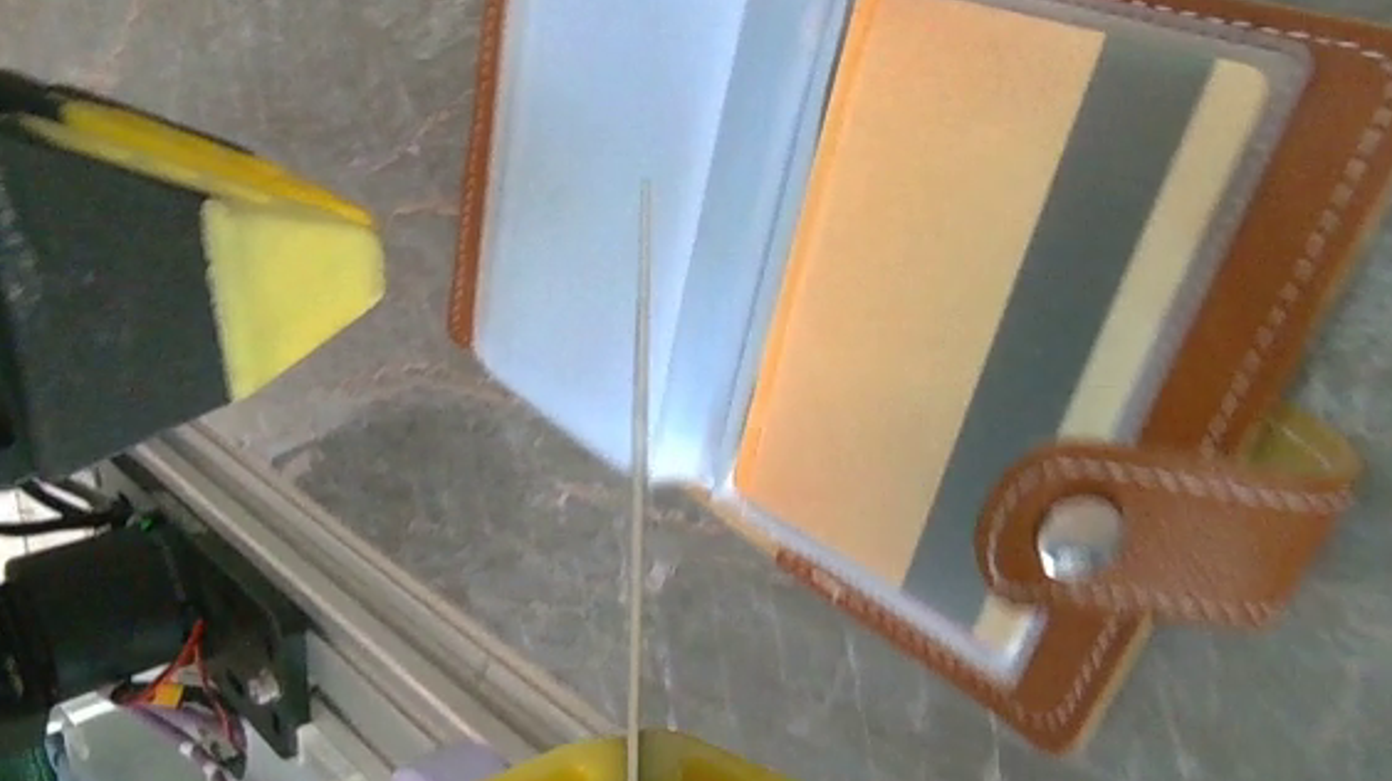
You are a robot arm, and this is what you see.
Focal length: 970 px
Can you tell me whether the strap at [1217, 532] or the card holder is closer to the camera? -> strap
